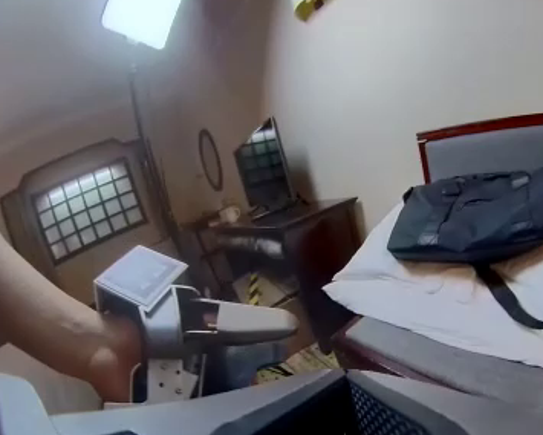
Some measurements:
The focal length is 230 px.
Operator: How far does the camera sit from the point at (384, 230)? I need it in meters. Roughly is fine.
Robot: I'd say 0.64 meters.
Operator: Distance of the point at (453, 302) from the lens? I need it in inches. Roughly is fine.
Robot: Approximately 14 inches.
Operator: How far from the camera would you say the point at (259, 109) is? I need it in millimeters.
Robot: Around 1680 millimeters.
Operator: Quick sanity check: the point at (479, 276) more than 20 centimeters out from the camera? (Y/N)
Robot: Y
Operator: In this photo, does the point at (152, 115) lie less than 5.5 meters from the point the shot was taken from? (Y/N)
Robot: Y
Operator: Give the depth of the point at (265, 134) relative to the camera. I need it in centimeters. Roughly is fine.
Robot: It's about 122 centimeters away.
